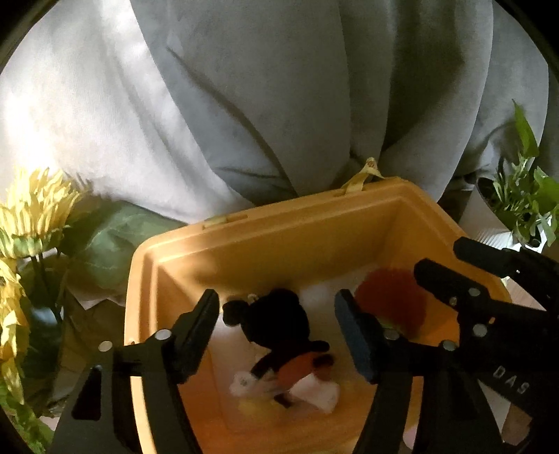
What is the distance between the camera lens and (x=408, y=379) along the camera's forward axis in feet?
0.161

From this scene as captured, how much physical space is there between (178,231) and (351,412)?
0.248 metres

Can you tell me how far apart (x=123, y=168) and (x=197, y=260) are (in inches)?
4.06

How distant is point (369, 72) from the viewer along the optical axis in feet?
0.416

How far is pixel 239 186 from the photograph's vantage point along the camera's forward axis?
0.263 metres

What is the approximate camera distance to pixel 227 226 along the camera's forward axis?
174 millimetres

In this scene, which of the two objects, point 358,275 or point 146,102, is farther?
point 358,275

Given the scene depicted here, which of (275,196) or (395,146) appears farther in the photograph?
(275,196)

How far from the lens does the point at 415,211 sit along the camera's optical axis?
0.636 feet

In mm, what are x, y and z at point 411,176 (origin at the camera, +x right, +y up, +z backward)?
(155, 70, -205)

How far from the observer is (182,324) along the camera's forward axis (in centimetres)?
8.2

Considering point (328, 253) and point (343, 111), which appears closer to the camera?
point (343, 111)

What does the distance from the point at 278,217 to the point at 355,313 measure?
0.371 ft

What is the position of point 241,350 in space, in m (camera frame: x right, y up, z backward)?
(-0.042, -0.132, -0.222)

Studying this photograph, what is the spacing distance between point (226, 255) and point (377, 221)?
0.541 feet

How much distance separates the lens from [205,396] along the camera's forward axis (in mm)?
150

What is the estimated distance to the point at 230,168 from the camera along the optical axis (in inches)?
9.49

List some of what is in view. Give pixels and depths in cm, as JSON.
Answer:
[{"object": "orange bin", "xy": [266, 236], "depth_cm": 18.6}]
